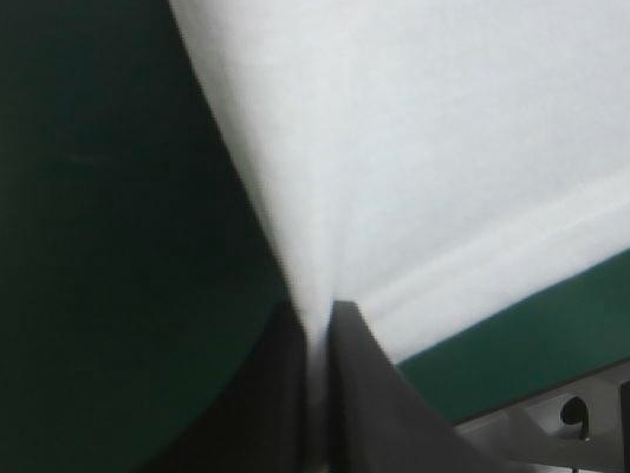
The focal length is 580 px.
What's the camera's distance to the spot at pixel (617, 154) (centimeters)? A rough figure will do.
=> 19 cm
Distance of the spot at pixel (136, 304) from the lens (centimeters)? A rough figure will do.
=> 17 cm
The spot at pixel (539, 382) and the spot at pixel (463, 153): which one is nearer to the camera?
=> the spot at pixel (463, 153)
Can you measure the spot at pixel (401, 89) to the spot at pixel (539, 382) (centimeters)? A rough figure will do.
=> 12 cm
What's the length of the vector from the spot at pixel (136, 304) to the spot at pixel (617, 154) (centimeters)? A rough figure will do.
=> 16 cm
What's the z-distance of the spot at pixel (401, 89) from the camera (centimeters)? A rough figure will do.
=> 16 cm
